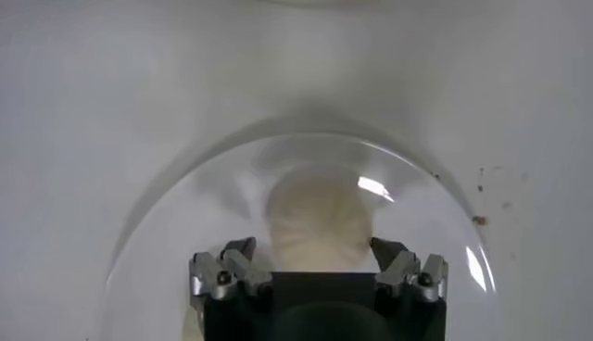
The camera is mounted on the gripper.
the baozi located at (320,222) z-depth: 25 cm.
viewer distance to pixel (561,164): 28 cm.
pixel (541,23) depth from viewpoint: 29 cm.
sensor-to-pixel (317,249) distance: 26 cm.
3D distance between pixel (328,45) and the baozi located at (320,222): 15 cm.
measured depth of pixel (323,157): 24 cm.
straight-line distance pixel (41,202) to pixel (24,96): 8 cm.
